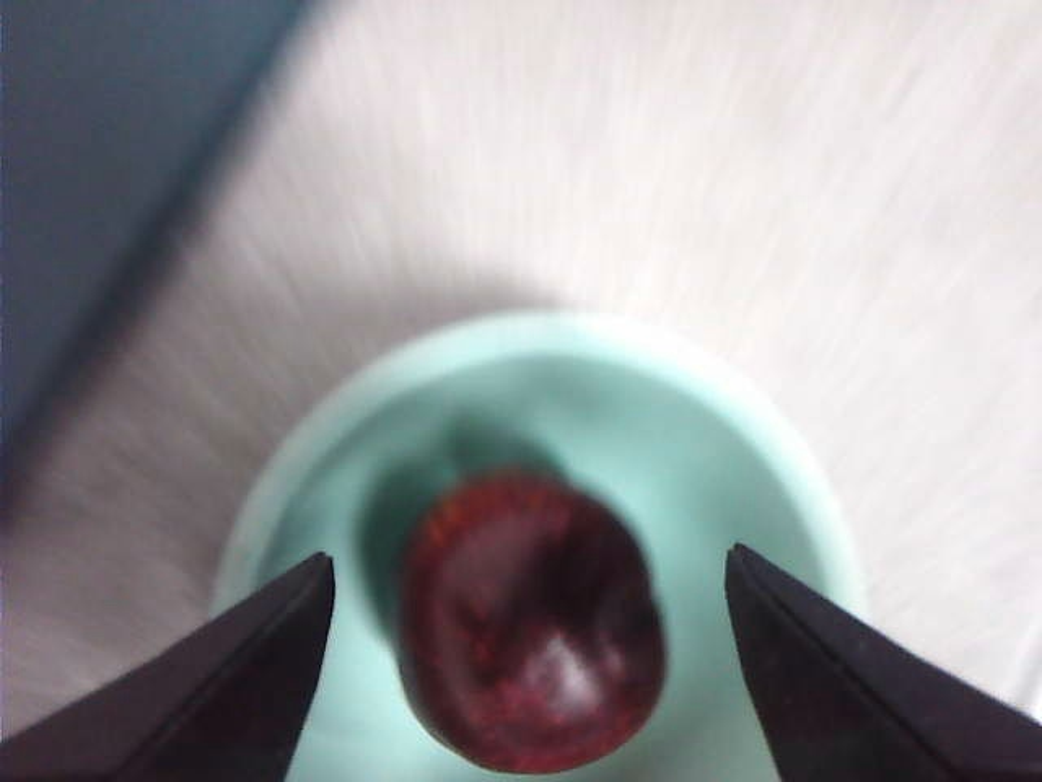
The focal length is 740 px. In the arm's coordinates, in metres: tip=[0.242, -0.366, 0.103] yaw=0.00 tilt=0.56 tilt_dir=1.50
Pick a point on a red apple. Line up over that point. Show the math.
Red apple: at (533, 650)
Where the gripper would land: (533, 566)
Error right in the image ~ 0.000 m
Error up in the image ~ -0.016 m
Image right, in the arm's axes = (cos(yaw), sin(yaw)) = (cos(0.00), sin(0.00)) = (1.000, 0.000)
Image up, in the arm's axes = (-sin(yaw), cos(yaw)) = (0.000, 1.000)
Move = error right * image right + error up * image up = 0.000 * (1.000, 0.000) + (-0.016) * (0.000, 1.000) = (0.000, -0.016) m
New position = tip + move = (0.242, -0.366) + (0.000, -0.016) = (0.242, -0.382) m
Length of the move = sqrt(0.000**2 + (-0.016)**2) = 0.016 m
Lined up to begin with (within 0.02 m)? 0.016 < 0.02, so yes
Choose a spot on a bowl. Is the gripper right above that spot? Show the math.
Bowl: at (598, 399)
Where the gripper would land: (533, 566)
Error right in the image ~ 0.016 m
Error up in the image ~ 0.037 m
Image right, in the arm's axes = (cos(yaw), sin(yaw)) = (cos(0.00), sin(0.00)) = (1.000, 0.000)
Image up, in the arm's axes = (-sin(yaw), cos(yaw)) = (0.000, 1.000)
Move = error right * image right + error up * image up = 0.016 * (1.000, 0.000) + 0.037 * (0.000, 1.000) = (0.016, 0.037) m
New position = tip + move = (0.242, -0.366) + (0.016, 0.037) = (0.258, -0.329) m
Length of the move = sqrt(0.016**2 + 0.037**2) = 0.040 m
Lined up (within 0.02 m)? 0.040 >= 0.02, so no
